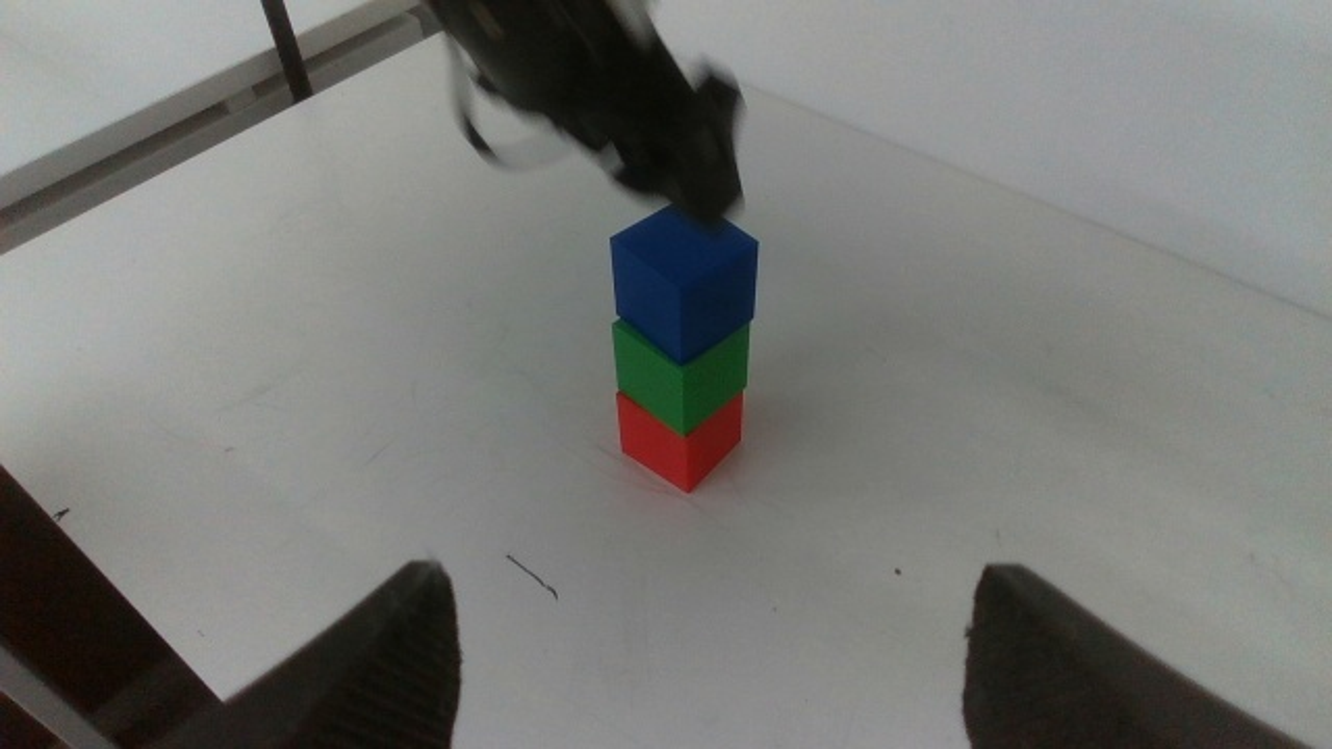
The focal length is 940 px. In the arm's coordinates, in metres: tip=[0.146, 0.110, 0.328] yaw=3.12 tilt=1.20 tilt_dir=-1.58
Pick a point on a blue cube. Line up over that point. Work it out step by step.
Blue cube: pixel (683, 281)
Where the gripper would land: below the picture
Gap right in the picture ≈ -0.001 m
Gap up in the picture ≈ 0.266 m
Picture right, in the arm's axes = (cos(yaw), sin(yaw)) = (cos(3.12), sin(3.12)) = (-1.000, 0.022)
Picture up, in the arm's axes = (-sin(yaw), cos(yaw)) = (-0.022, -1.000)
Move = gap right * picture right + gap up * picture up = -0.001 * (-1.000, 0.022) + 0.266 * (-0.022, -1.000) = (-0.005, -0.266) m
Target = tip + move = (0.146, 0.110) + (-0.005, -0.266) = (0.141, -0.156) m
Distance to move = sqrt((-0.005)^2 + (-0.266)^2) = 0.266 m
Already lined up (within 0.02 m)? 0.266 >= 0.02, so no
